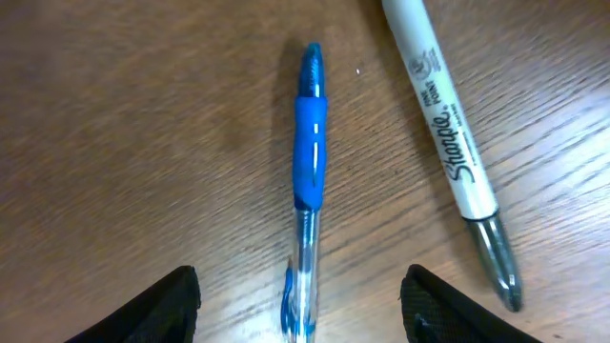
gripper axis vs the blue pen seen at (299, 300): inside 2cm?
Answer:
No.
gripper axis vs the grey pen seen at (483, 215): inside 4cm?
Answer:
No.
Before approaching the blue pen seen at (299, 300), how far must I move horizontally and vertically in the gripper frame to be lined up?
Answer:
0.2cm to the left and 3.5cm down.
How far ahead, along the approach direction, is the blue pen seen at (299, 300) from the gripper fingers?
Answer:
2.4cm.
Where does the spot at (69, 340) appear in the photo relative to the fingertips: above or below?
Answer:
Below.
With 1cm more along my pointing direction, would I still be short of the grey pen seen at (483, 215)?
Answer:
Yes.
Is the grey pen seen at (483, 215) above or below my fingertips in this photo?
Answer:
Above.
